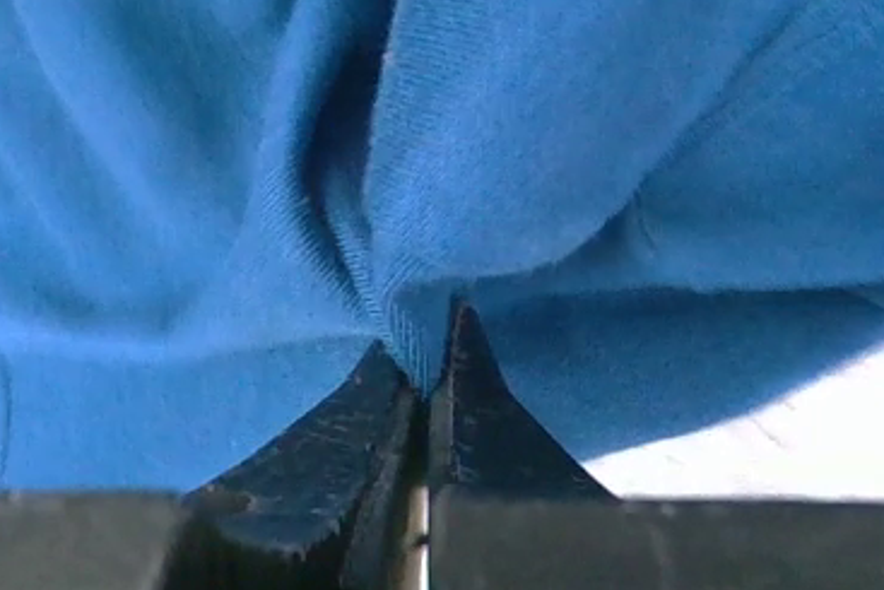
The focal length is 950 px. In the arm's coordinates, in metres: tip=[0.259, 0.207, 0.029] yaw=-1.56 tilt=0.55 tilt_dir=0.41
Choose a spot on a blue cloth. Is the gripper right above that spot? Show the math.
Blue cloth: pixel (682, 3)
Spot straight below the gripper: (444, 312)
Offset right in the image ~ 0.034 m
Offset up in the image ~ 0.053 m
Image right, in the arm's axes = (cos(yaw), sin(yaw)) = (cos(-1.56), sin(-1.56)) = (0.011, -1.000)
Image up, in the arm's axes = (-sin(yaw), cos(yaw)) = (1.000, 0.011)
Move = offset right * image right + offset up * image up = 0.034 * (0.011, -1.000) + 0.053 * (1.000, 0.011) = (0.053, -0.033) m
Target = tip + move = (0.259, 0.207) + (0.053, -0.033) = (0.312, 0.174) m
Length of the move = sqrt(0.053**2 + (-0.033)**2) = 0.062 m
Lined up (within 0.02 m)? 0.062 >= 0.02, so no
